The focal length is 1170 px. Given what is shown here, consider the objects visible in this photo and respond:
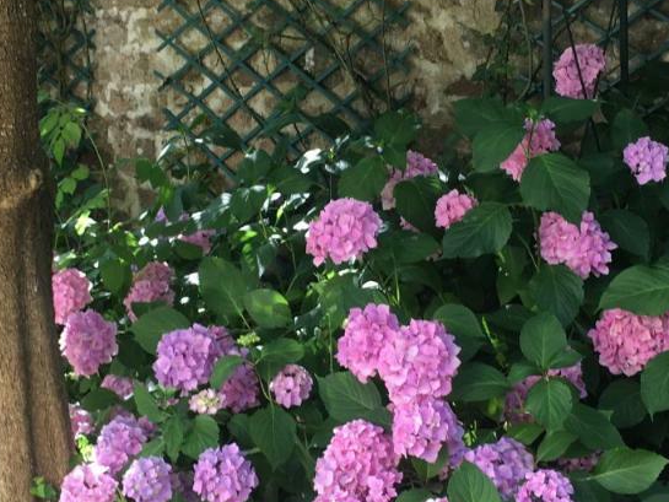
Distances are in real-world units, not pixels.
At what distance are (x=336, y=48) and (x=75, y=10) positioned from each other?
1.27 meters

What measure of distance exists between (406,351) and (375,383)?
23 centimetres

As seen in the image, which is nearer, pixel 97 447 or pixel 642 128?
pixel 97 447

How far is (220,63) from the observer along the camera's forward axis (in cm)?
433

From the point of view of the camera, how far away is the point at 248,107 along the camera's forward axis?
425cm

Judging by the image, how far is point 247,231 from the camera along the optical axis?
10.4ft

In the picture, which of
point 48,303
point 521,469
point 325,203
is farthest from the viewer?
point 325,203

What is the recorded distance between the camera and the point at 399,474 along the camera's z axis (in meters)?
2.20

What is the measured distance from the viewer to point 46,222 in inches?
102

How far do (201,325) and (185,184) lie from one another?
1057 mm

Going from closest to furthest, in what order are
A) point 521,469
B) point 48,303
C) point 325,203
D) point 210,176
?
point 521,469 → point 48,303 → point 325,203 → point 210,176

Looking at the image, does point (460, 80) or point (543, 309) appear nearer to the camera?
point (543, 309)

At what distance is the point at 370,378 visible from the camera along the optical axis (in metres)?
2.35

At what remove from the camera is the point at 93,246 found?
127 inches

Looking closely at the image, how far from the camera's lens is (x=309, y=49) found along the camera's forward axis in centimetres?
409

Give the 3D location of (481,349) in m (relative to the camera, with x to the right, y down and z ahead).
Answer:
(0.34, 0.23, 2.70)

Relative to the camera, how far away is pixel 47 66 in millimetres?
4752

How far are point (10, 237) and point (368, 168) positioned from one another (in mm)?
940

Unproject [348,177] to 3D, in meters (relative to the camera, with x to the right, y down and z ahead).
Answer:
(0.03, -0.19, 2.99)

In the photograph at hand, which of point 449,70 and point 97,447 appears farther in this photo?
point 449,70

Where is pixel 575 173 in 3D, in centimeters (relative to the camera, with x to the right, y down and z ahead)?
(56, -18, 272)

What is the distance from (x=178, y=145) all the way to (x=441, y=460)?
7.76ft

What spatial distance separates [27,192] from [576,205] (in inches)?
48.0
